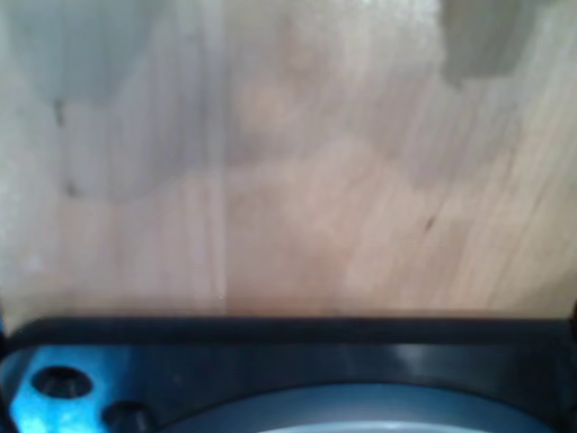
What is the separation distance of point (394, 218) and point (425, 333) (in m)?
0.029

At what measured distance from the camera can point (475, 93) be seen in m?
0.104

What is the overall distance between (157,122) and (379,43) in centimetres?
3.4

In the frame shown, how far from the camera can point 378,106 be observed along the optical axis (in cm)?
10.4

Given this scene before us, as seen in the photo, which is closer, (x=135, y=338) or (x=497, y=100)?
(x=497, y=100)

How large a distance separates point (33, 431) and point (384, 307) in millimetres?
81

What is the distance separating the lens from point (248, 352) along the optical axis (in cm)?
13.4

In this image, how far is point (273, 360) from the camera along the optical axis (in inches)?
5.33

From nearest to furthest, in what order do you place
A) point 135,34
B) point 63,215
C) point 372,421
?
point 135,34
point 63,215
point 372,421

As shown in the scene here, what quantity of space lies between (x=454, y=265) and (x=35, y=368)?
3.27 inches

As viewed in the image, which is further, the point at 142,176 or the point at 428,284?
the point at 428,284

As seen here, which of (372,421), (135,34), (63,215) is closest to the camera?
(135,34)

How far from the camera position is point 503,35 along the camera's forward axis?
9.8cm

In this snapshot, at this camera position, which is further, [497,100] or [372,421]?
[372,421]

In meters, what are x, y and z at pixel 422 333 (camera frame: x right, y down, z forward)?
(0.026, 0.023, 0.136)

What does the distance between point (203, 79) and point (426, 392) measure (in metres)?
0.081

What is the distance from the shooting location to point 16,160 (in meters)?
0.106

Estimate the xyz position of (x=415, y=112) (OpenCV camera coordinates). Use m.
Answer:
(0.019, -0.016, 0.105)

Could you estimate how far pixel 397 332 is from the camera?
13.6 cm

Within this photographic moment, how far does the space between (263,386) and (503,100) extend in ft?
0.239

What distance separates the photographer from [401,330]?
0.136 m

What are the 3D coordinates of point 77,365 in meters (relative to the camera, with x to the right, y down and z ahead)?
(-0.041, 0.029, 0.133)

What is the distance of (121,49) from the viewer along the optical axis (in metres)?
0.095
